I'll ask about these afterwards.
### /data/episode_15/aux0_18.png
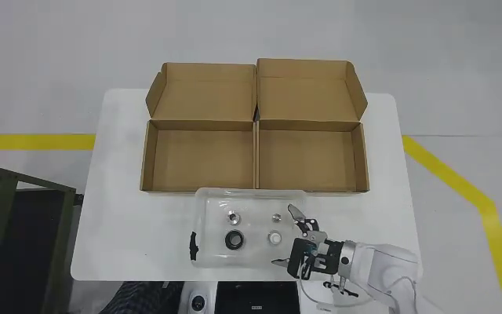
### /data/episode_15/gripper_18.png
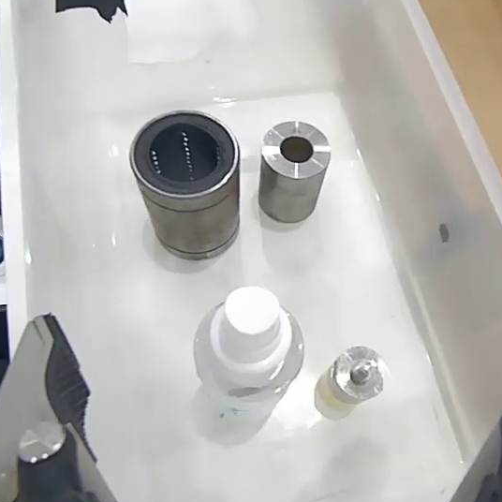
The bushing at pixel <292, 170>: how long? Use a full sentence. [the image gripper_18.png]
Measured along its longest side, the bushing at pixel <292, 170> is about 6.0 centimetres.
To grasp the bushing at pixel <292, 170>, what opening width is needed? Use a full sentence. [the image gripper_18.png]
From the image, the width of the bushing at pixel <292, 170> is estimated at 3.4 centimetres.
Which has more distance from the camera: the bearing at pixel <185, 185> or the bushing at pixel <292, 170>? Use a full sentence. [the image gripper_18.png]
Of the two, the bushing at pixel <292, 170> and the bearing at pixel <185, 185>, the farther is the bushing.
